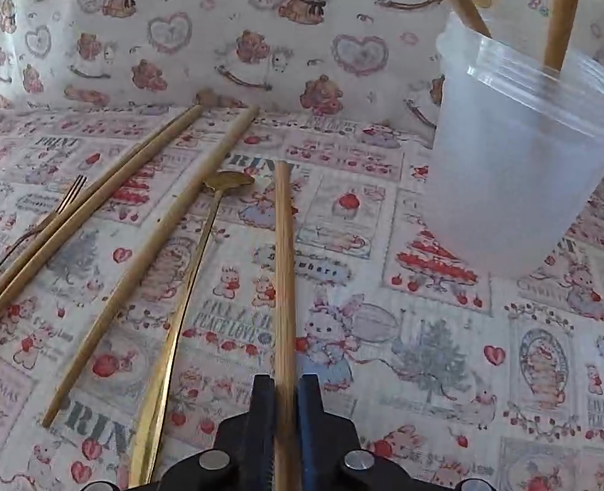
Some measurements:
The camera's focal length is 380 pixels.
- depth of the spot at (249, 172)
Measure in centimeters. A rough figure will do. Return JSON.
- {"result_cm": 21}
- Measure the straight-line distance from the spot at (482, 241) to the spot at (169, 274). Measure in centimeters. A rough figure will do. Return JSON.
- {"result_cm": 14}
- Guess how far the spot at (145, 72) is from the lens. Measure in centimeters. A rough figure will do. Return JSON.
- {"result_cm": 25}
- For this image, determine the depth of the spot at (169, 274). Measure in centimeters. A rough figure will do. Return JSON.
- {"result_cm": 16}
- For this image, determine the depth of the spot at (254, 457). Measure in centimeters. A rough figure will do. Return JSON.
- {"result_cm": 8}
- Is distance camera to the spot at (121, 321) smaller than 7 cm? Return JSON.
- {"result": false}
